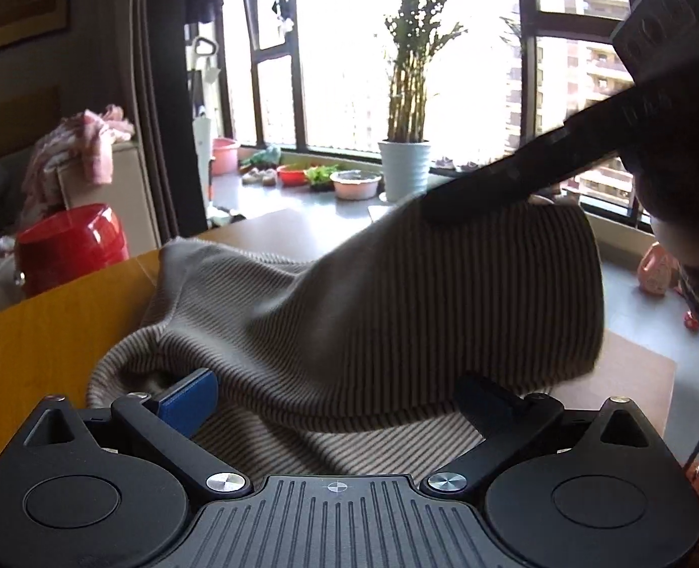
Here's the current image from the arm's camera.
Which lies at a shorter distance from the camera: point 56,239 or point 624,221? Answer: Point 56,239, by the look of it.
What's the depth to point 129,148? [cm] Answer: It's 84.4 cm away.
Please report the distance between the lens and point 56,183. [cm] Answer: It's roughly 74.2 cm from the lens.
